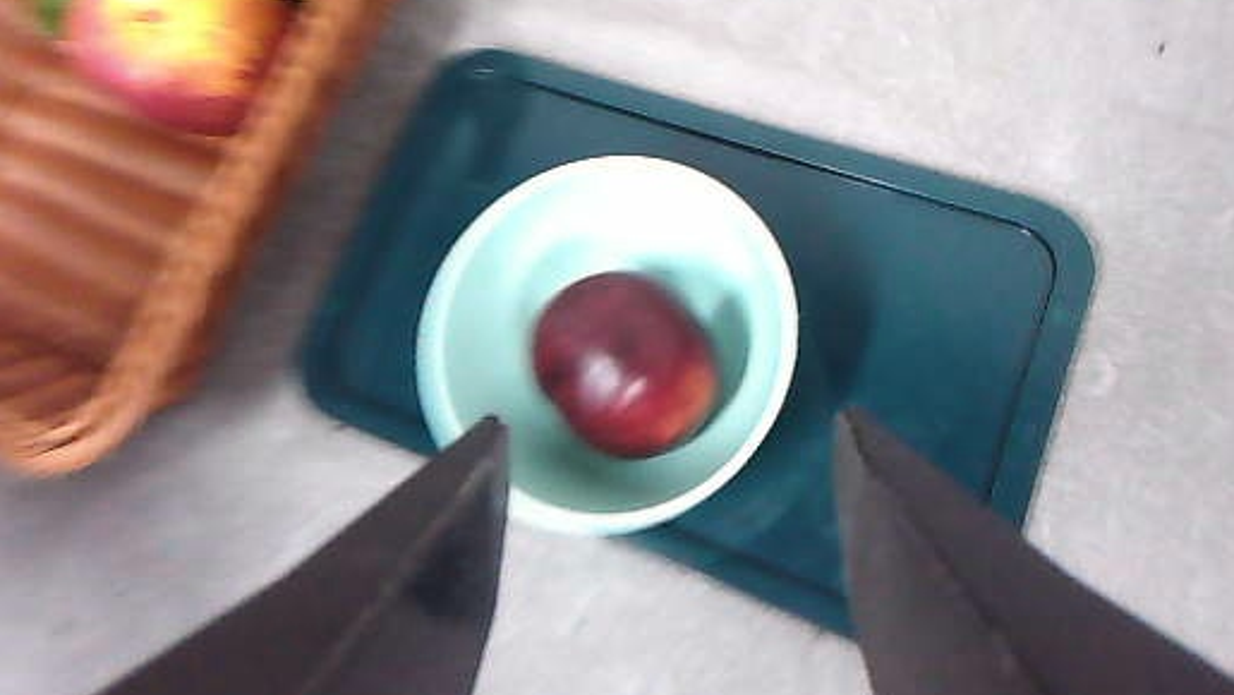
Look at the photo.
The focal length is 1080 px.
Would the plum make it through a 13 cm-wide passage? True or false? true
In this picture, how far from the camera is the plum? It's about 33.3 cm away.
